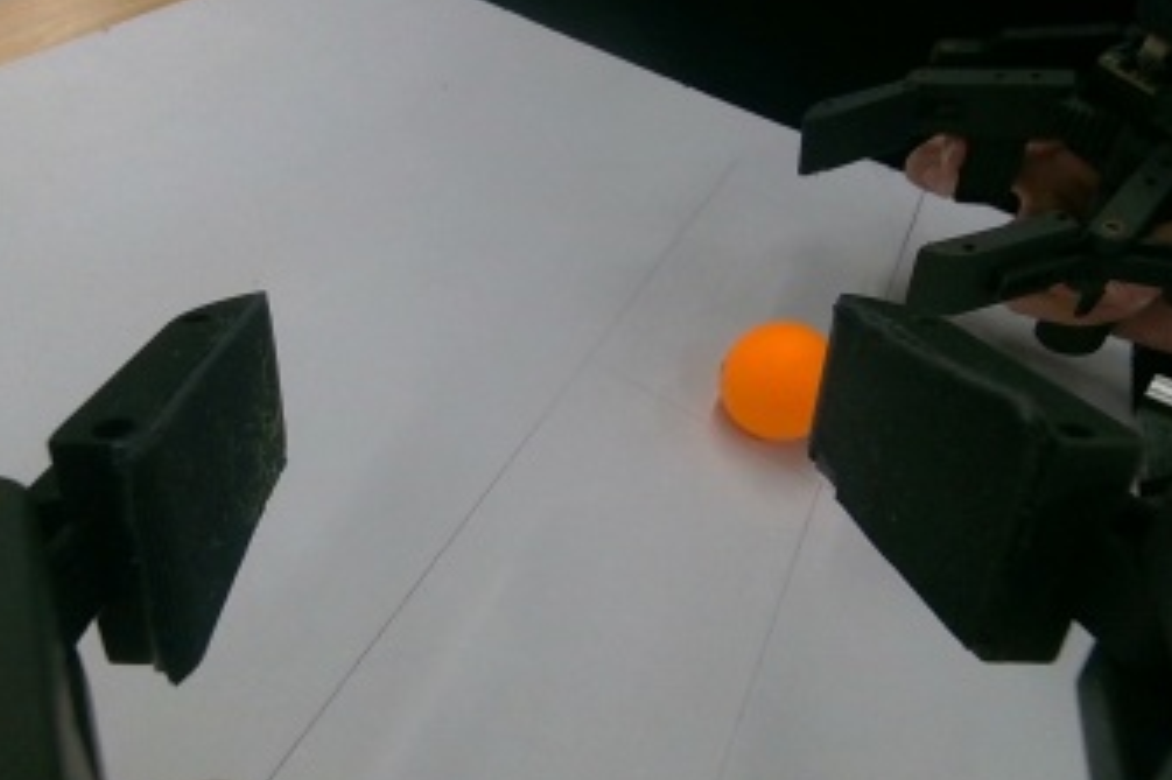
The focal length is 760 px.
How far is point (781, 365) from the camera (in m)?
0.245
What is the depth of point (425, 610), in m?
0.205
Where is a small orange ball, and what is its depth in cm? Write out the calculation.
Position in the image: (774, 355)
Opposite edges: (759, 434), (781, 324)
Size in the image = sqrt((781 - 759)**2 + (434 - 324)**2) = 112 px
Real size ~ 3.7 cm
Depth = focal length * real size / size in the image = 760 * 3.7 / 112 = 25.1 cm
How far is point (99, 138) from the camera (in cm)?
31.8
